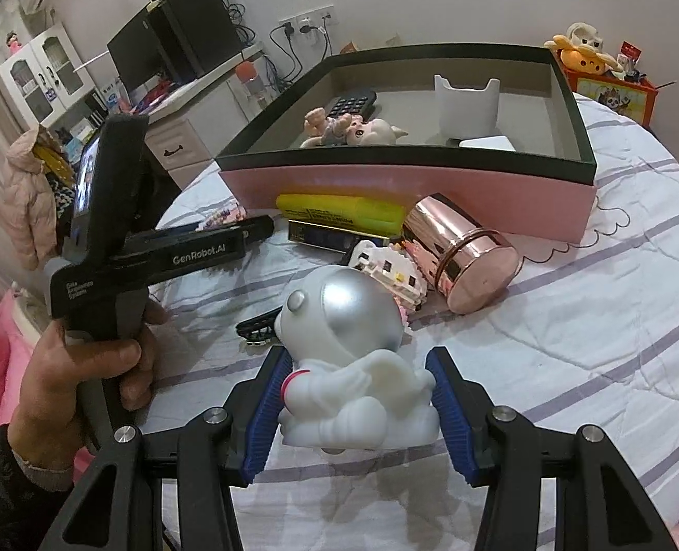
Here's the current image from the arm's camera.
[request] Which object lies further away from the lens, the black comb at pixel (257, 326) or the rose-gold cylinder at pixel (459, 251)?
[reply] the black comb
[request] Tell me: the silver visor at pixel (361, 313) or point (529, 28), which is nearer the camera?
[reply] the silver visor at pixel (361, 313)
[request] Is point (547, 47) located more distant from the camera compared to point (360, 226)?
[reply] yes
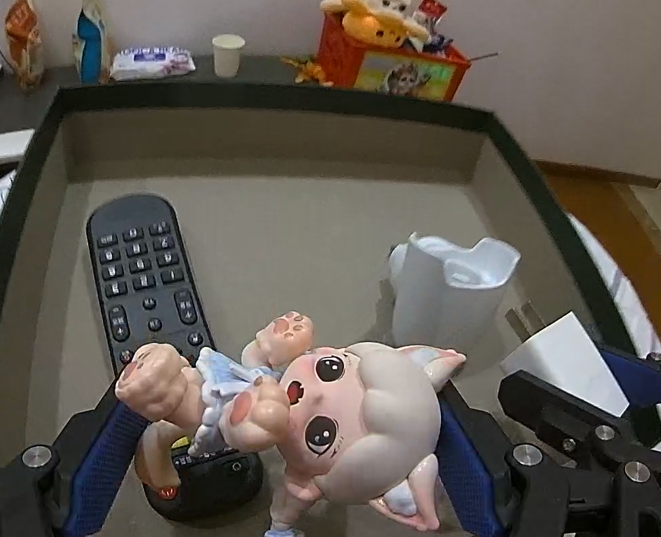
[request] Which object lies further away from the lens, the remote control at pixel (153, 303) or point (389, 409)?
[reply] the remote control at pixel (153, 303)
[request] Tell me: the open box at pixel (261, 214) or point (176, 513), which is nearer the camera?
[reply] point (176, 513)
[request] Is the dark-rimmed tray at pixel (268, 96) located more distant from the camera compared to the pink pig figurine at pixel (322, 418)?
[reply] yes
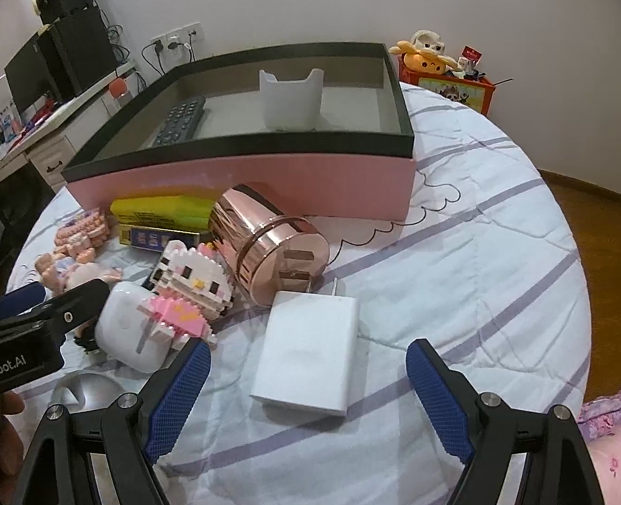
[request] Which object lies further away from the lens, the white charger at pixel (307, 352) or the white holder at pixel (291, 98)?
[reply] the white holder
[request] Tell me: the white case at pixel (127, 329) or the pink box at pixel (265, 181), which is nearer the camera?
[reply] the white case
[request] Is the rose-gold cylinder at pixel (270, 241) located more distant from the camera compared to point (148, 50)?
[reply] no
